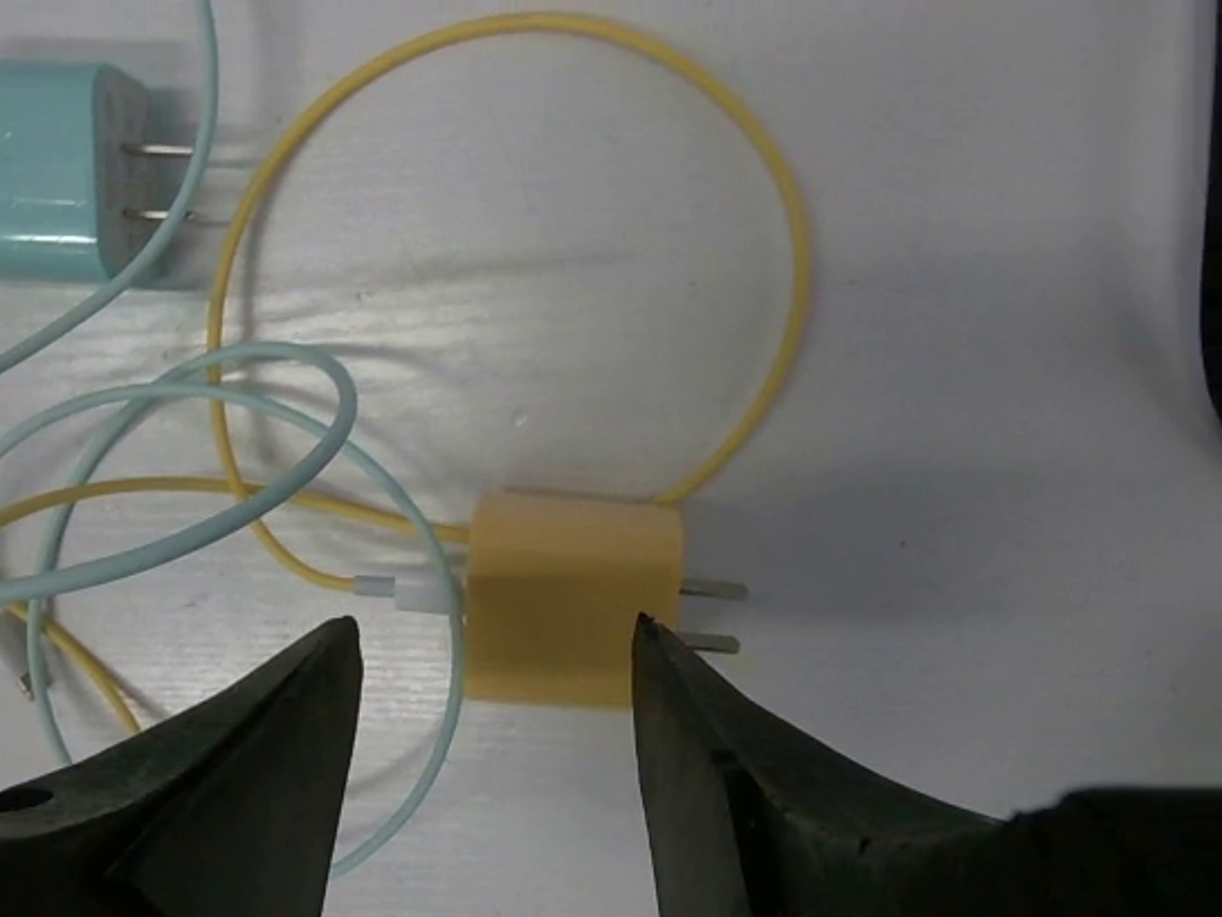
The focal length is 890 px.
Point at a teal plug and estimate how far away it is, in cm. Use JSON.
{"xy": [19, 178], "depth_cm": 16.5}
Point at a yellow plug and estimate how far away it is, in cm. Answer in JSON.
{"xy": [562, 572], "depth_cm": 16.9}
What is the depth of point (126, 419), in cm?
19.9
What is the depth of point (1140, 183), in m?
0.172
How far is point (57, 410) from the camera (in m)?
0.197
